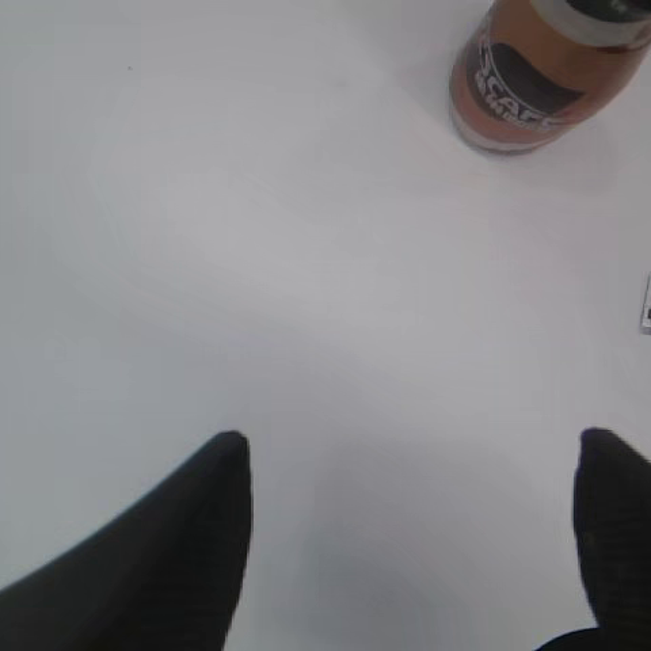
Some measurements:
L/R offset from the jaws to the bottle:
right: 43 mm
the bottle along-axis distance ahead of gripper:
135 mm
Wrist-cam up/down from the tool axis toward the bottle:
up
